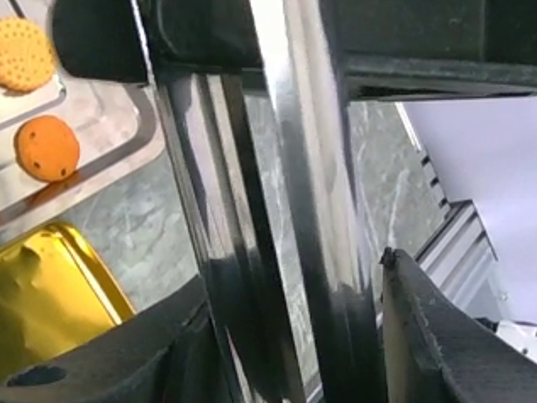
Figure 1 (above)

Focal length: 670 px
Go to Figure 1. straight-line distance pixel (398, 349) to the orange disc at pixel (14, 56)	0.399 m.
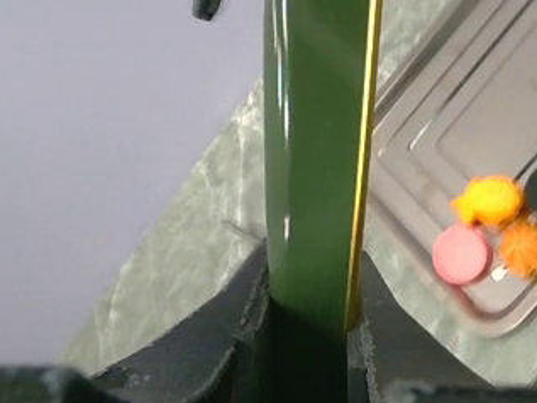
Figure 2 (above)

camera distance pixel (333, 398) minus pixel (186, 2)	-0.586 m.
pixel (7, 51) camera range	0.641 m.
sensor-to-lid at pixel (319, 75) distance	0.091 m.
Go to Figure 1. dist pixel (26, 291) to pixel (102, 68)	0.359 m.
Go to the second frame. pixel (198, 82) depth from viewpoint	0.752 m.
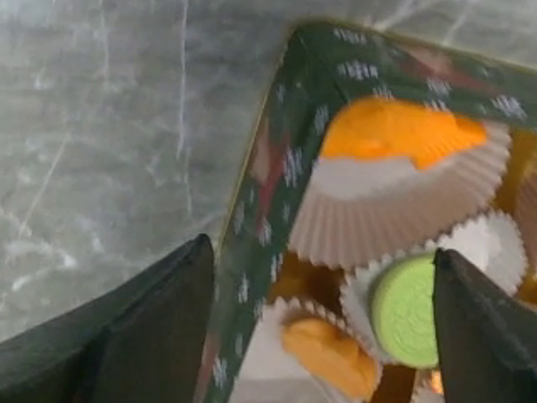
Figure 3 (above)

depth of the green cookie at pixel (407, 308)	0.255 m.
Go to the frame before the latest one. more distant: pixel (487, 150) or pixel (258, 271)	Pixel (487, 150).
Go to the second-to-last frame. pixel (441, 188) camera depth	0.554 m.
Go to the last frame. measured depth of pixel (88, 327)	0.098 m.
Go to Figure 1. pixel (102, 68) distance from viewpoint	0.110 m.
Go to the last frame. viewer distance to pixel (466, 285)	0.113 m.
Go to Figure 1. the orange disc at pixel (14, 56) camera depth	0.443 m.
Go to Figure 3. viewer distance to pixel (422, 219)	0.241 m.
